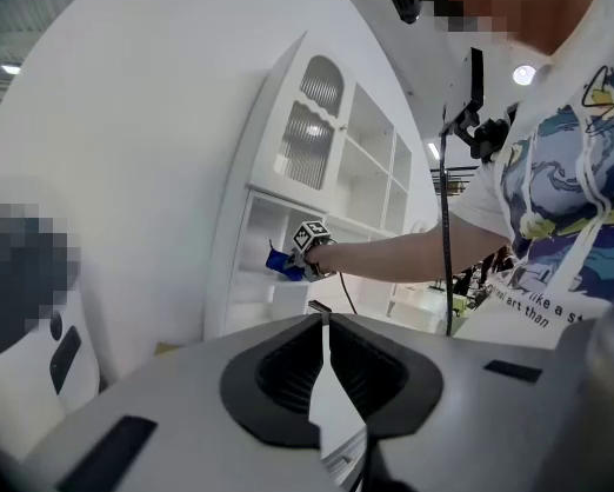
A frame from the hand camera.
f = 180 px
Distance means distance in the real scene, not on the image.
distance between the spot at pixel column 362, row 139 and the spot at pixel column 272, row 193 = 33.3 in
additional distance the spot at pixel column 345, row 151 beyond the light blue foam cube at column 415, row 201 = no light blue foam cube in this image
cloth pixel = column 282, row 263
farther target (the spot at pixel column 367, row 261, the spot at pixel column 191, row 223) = the spot at pixel column 191, row 223
